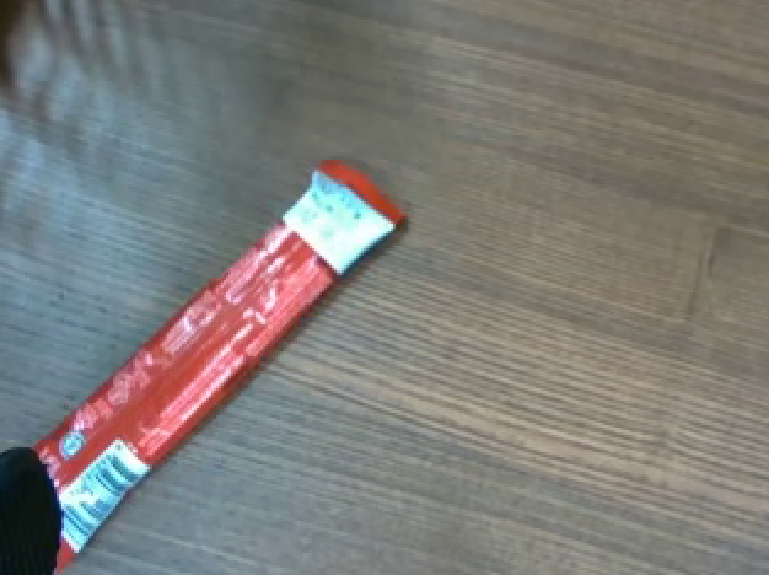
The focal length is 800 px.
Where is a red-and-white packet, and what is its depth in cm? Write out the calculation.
Pixel: (126, 428)
Endpoints: (165, 325), (232, 390)
Size in the image = √((232 − 165)² + (390 − 325)²) = 93 px
Real size ≈ 3.0 cm
Depth = focal length × real size ÷ size in the image = 800 × 3.0 ÷ 93 = 25.8 cm
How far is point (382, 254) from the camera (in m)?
0.277
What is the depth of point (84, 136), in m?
0.281
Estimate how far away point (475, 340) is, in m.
0.271
